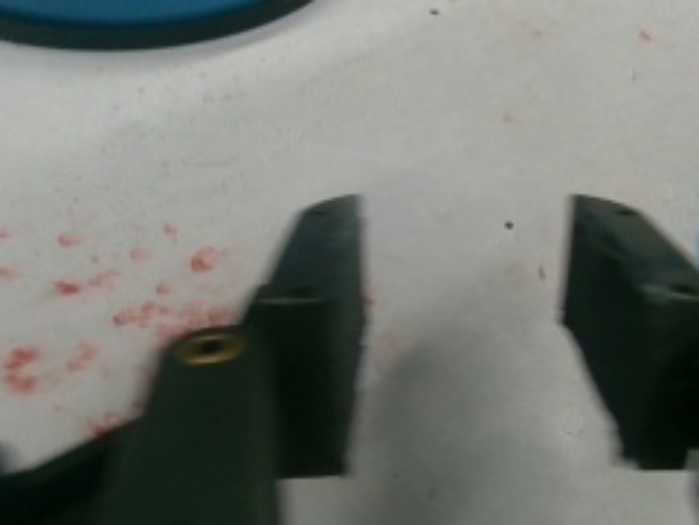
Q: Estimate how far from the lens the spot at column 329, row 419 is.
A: approximately 82 millimetres
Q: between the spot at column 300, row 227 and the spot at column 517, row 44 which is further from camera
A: the spot at column 517, row 44
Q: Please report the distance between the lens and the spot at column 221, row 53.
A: approximately 168 millimetres
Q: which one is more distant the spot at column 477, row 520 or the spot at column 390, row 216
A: the spot at column 390, row 216
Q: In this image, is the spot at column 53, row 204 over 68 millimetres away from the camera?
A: yes
